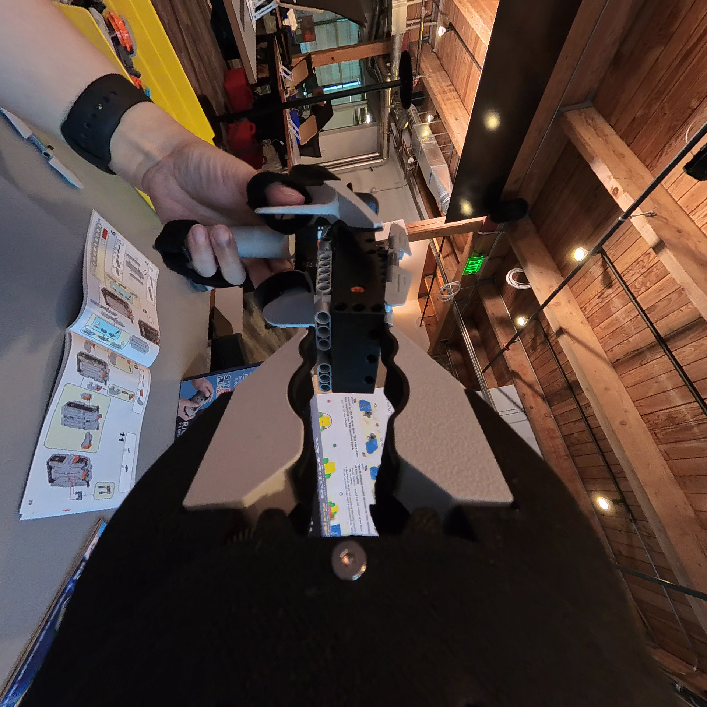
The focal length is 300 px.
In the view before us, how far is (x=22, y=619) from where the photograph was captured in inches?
9.62

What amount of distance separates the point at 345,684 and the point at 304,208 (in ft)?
0.61

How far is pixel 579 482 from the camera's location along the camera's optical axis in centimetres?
363.1

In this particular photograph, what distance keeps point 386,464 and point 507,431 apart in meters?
0.03

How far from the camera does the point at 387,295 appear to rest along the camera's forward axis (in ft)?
0.46

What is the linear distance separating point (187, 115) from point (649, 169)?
3243 mm

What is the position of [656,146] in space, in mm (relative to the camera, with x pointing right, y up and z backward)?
(2244, 1539, -2200)

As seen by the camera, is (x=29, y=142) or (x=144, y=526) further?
(x=29, y=142)

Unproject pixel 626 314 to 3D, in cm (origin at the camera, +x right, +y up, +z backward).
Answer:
(246.3, 35.3, -267.2)

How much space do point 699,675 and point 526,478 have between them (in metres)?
4.64

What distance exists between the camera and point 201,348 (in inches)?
23.87

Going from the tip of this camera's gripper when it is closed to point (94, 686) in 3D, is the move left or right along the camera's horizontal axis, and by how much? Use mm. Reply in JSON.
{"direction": "left", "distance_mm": 32}

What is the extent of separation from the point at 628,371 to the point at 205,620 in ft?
12.29

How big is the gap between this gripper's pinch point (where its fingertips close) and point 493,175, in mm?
3834

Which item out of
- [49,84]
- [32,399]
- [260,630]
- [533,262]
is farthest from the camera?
[533,262]

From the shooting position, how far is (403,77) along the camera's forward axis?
2.71m

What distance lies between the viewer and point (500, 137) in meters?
2.80

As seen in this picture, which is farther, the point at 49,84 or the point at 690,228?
the point at 690,228

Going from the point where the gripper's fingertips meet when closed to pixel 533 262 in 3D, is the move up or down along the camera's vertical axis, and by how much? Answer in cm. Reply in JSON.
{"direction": "up", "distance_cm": 104.9}

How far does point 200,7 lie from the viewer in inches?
125.74

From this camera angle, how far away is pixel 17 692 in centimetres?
23.1

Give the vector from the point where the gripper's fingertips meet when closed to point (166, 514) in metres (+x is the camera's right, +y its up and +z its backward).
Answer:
(-0.037, -0.046, 0.093)

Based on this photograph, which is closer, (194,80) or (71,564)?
(71,564)

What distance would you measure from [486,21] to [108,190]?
492.7 cm

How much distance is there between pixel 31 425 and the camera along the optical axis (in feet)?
0.91

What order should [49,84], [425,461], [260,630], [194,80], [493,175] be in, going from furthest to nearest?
1. [493,175]
2. [194,80]
3. [49,84]
4. [425,461]
5. [260,630]

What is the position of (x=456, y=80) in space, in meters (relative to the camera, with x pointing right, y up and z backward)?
(1.717, 4.532, -4.930)
